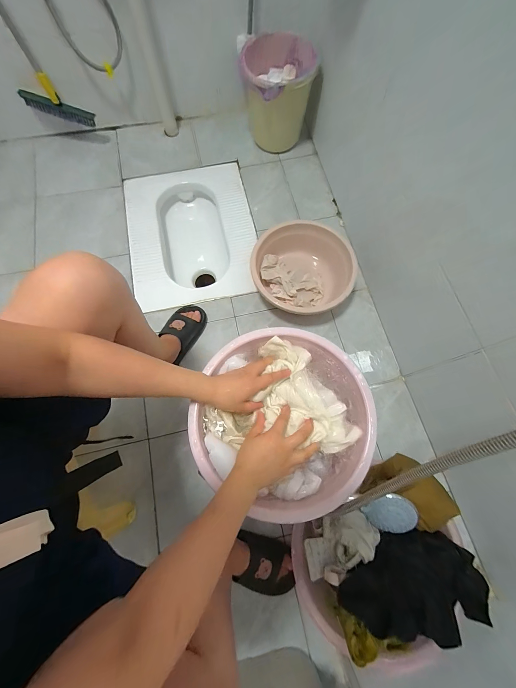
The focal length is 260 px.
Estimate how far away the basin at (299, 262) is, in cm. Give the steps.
Opposite edges: (250, 267), (358, 267)
Real size ≈ 33.1 cm
Size in pixels = 358 − 250 = 108 px
Depth = focal length × real size ÷ size in pixels = 260 × 33.1 ÷ 108 = 79.7 cm
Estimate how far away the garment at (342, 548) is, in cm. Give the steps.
Opposite edges: (337, 515), (337, 586)
Real size ≈ 14.4 cm
Size in pixels = 586 − 515 = 71 px
Depth = focal length × real size ÷ size in pixels = 260 × 14.4 ÷ 71 = 52.7 cm
